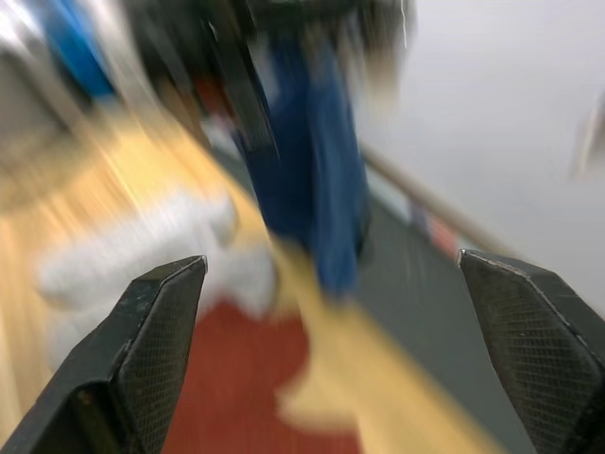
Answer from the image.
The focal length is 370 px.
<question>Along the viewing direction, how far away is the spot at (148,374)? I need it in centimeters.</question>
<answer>Depth: 6.6 centimeters.</answer>
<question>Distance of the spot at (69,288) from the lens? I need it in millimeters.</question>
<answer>I'd estimate 316 millimeters.</answer>
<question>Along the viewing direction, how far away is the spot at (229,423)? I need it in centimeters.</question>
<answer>I'd say 24.1 centimeters.</answer>
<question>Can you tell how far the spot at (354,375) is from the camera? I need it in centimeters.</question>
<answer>Around 27.1 centimeters.</answer>
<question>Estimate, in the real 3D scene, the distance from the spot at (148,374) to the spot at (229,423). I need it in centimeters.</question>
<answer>roughly 20.5 centimeters</answer>
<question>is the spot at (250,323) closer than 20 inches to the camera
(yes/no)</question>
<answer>yes</answer>
